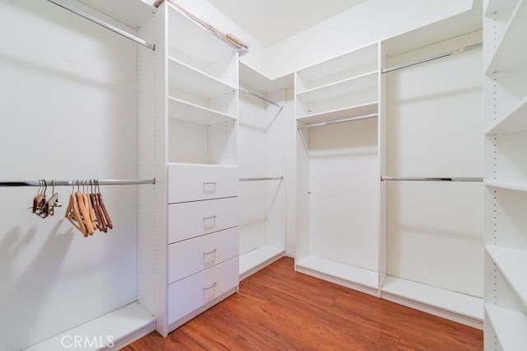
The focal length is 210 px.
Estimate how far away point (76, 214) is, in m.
1.08
